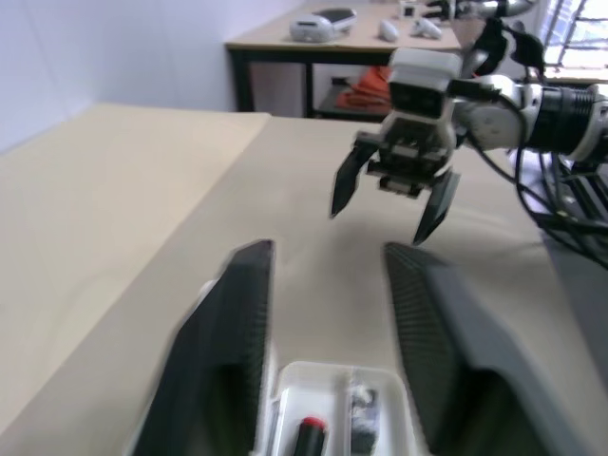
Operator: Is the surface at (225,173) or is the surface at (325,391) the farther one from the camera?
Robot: The surface at (225,173)
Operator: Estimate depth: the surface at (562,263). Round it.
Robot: About 37 centimetres
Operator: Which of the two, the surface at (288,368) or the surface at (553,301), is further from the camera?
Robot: The surface at (553,301)
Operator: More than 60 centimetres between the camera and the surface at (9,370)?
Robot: No
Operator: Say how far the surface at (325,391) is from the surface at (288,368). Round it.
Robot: About 3 centimetres
